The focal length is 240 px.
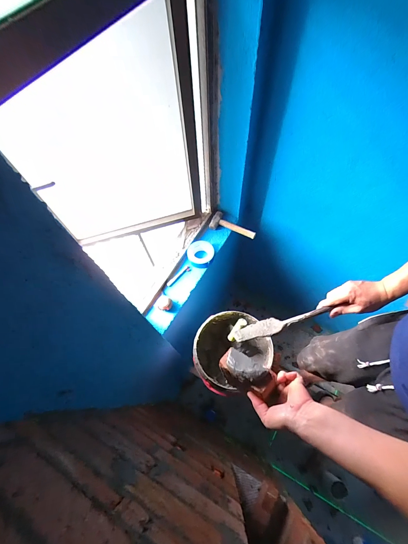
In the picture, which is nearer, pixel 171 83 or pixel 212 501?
pixel 212 501

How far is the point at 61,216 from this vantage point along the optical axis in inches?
41.75

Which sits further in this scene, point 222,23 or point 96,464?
point 222,23

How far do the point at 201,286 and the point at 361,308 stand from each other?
2.610ft

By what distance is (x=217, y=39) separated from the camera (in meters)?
0.839

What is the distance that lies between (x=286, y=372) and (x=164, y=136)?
43.06 inches

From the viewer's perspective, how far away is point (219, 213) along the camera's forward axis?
133.2cm

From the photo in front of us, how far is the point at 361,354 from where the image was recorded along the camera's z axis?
0.586 metres

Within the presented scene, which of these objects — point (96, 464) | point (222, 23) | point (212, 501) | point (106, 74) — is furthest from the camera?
point (222, 23)

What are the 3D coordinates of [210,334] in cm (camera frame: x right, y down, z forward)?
(3.5, 31.1, 110.5)

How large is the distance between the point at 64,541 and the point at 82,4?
71.7cm

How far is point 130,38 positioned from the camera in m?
0.594

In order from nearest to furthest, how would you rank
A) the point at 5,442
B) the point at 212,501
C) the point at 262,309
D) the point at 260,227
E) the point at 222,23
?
the point at 5,442
the point at 212,501
the point at 222,23
the point at 260,227
the point at 262,309

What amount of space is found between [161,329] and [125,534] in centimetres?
78.1

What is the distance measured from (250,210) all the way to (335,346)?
0.845 meters

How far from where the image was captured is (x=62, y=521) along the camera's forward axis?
0.246 m

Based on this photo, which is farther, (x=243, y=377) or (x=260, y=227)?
(x=260, y=227)

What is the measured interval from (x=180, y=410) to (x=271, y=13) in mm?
2000

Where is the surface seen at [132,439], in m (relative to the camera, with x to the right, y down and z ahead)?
(-0.189, 0.455, 0.599)

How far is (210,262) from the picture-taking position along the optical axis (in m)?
1.184

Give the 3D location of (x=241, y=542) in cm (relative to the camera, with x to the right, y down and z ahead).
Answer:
(7.4, 52.8, 40.8)

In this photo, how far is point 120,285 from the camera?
2.163 metres

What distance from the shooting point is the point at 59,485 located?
0.970 ft
